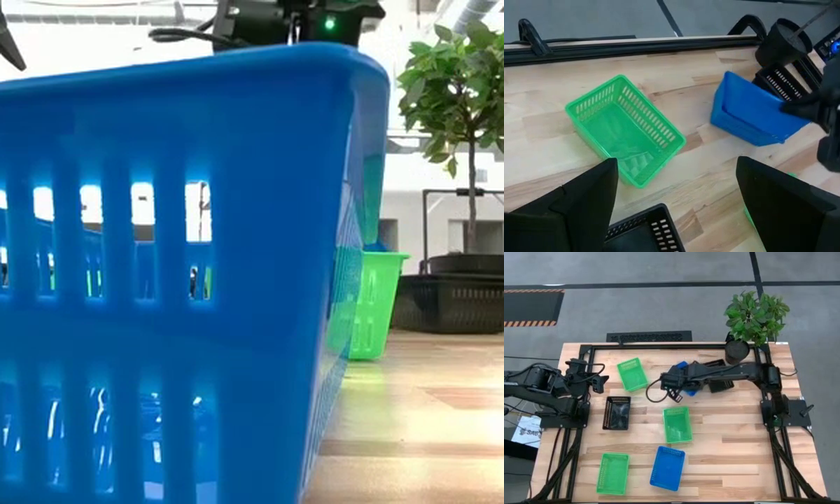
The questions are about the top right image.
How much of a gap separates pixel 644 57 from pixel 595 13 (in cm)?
136.6

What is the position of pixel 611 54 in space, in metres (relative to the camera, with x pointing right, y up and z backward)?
(-0.119, 0.138, -0.435)

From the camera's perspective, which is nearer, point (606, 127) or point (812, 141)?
point (606, 127)

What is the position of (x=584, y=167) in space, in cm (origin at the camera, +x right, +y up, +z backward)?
(-12.9, -6.0, -32.4)

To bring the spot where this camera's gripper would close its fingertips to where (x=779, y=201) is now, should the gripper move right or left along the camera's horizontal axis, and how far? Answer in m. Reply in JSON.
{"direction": "right", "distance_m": 0.033}

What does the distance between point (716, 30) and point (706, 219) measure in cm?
211.3

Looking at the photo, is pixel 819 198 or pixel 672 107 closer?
pixel 819 198

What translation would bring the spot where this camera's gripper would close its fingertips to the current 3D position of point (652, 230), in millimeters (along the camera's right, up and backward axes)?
(-30, -129, -210)

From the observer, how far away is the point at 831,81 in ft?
1.02

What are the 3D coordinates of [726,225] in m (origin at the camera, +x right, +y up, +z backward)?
(0.092, -0.168, -0.385)

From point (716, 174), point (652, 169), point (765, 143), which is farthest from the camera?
point (765, 143)

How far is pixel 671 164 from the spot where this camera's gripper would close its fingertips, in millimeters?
285

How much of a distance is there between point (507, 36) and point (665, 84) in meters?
1.23

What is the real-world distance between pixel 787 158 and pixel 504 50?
1.929 ft

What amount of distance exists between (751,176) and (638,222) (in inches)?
9.75

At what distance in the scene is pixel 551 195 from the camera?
0.215 feet

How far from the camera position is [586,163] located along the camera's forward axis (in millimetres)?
328

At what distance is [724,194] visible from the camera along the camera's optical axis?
41.1cm

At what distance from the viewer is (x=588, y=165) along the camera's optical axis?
1.075 feet

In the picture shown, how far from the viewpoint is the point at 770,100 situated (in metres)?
0.42

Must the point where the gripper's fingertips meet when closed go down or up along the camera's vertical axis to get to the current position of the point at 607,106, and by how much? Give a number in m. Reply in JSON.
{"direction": "up", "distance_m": 0.053}

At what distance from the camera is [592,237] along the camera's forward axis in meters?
0.07

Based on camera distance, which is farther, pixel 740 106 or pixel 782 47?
pixel 782 47

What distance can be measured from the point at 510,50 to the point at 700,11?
2165mm

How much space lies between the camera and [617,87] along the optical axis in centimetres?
36.5

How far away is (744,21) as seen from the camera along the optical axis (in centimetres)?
69.4

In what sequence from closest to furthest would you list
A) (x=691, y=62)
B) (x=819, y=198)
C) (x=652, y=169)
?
(x=819, y=198), (x=652, y=169), (x=691, y=62)
